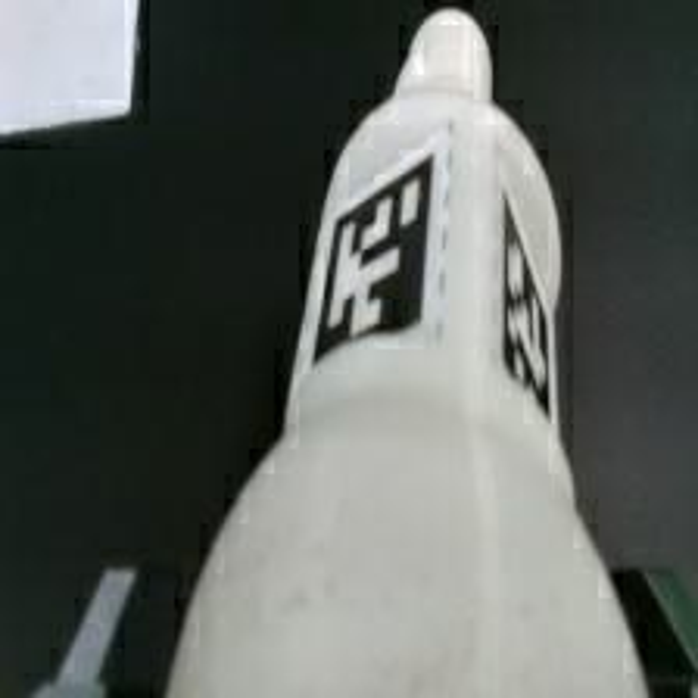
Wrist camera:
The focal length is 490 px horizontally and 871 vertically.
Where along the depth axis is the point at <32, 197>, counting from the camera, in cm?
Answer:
13.0 centimetres
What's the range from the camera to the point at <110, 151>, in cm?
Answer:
13.4 centimetres
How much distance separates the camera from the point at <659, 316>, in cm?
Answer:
12.1 centimetres
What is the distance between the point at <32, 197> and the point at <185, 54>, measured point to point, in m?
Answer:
0.046 metres
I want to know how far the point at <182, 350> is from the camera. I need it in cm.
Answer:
11.7 centimetres
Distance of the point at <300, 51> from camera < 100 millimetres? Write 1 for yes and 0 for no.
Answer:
0
